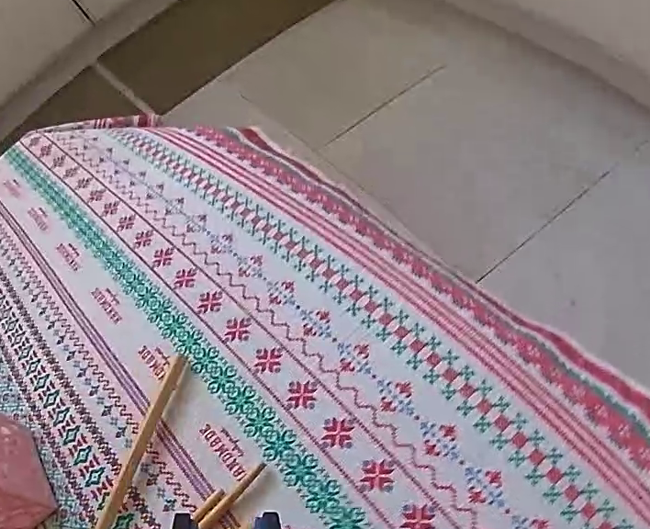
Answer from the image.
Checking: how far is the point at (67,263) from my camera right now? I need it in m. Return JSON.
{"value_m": 0.395}
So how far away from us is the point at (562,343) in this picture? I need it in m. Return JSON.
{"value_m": 0.278}
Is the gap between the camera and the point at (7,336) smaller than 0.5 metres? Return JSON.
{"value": true}
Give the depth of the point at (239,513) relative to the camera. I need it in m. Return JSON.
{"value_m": 0.251}
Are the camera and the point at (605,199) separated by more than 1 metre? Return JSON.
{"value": false}
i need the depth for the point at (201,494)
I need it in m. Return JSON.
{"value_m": 0.262}
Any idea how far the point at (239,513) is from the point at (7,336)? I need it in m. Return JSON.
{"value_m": 0.244}
